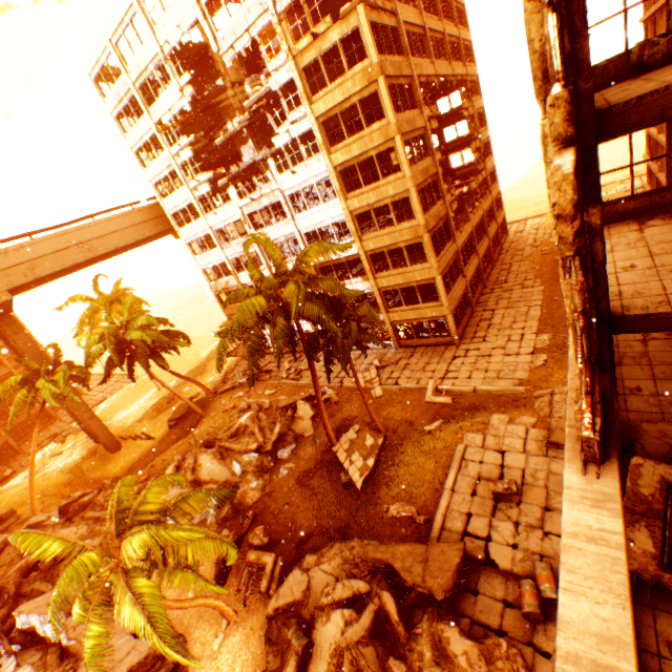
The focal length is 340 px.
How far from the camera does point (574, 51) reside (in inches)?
156

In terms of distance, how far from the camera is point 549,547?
11.1m

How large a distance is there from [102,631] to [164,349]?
27.7 m

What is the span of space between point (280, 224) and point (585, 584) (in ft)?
91.9

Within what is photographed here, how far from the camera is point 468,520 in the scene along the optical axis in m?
13.0

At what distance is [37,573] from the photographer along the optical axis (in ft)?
60.8

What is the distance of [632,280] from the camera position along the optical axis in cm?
604

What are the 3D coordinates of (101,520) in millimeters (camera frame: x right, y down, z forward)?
(-14351, 11269, 20547)

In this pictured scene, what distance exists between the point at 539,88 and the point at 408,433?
56.8 ft

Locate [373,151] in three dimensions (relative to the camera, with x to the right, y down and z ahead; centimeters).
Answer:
(231, -1142, 2083)

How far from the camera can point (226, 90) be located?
1133 inches

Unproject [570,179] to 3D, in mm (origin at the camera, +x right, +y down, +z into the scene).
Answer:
(1794, -1200, 2568)

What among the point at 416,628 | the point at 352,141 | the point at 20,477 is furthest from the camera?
the point at 20,477

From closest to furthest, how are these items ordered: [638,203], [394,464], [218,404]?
[638,203]
[394,464]
[218,404]

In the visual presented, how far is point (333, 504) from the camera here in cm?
1709

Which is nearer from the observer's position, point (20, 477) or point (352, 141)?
point (352, 141)

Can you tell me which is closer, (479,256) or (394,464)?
(394,464)

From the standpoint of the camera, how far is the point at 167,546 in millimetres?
9352

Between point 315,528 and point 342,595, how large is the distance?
4819 mm

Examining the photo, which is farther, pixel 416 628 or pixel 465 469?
pixel 465 469

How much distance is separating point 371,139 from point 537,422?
1819cm

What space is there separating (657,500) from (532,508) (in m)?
8.45

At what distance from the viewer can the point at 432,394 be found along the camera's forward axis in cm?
2114
